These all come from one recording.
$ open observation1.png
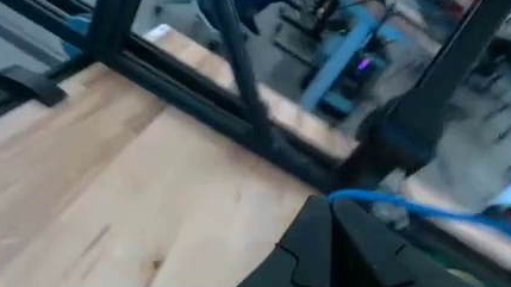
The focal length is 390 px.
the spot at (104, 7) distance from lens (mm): 451
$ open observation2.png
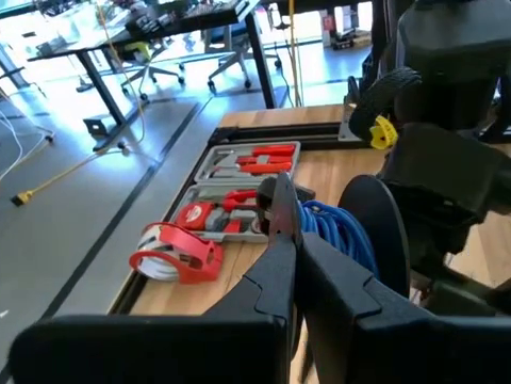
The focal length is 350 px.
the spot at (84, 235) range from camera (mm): 2190
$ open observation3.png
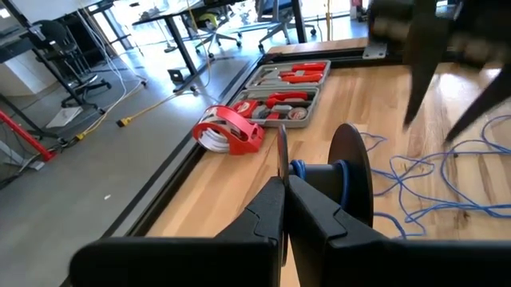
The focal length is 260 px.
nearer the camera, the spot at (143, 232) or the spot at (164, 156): spot at (143, 232)
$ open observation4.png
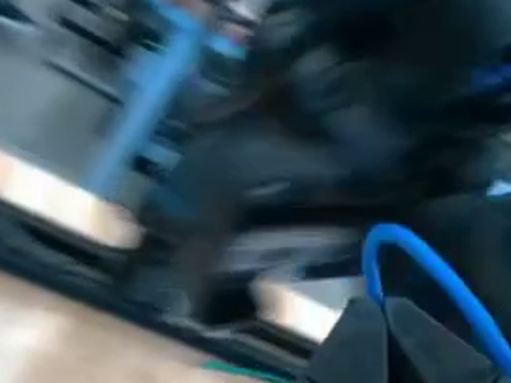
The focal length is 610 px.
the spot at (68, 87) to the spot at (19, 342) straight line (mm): 2418
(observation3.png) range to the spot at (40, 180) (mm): 2451
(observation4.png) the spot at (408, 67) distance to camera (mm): 195
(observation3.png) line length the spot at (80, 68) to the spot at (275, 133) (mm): 4832
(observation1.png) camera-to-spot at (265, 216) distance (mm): 403
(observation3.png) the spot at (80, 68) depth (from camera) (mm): 4181
